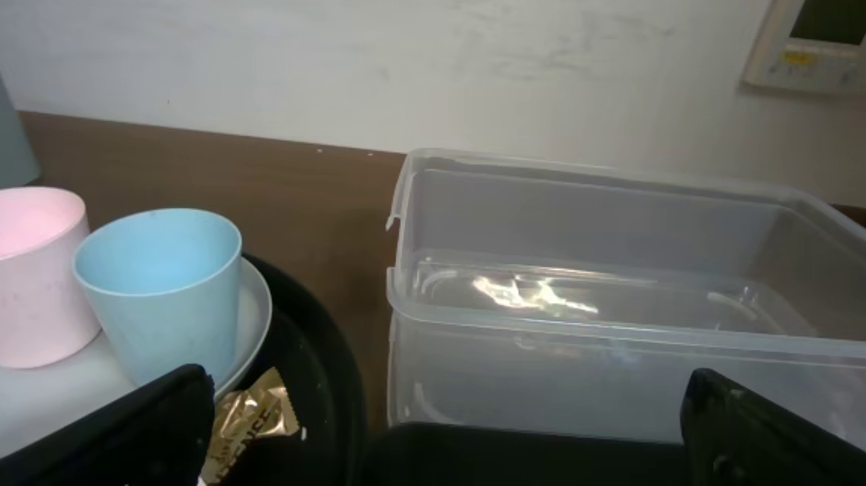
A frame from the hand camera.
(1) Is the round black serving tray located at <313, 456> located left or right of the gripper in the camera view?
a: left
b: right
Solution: a
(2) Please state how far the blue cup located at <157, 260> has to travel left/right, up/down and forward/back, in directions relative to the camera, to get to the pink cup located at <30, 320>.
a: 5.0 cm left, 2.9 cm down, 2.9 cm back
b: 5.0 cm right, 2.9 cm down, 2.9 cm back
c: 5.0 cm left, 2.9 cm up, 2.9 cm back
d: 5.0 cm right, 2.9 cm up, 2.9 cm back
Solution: a
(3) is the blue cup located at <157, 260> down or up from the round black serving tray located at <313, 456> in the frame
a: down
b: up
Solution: b
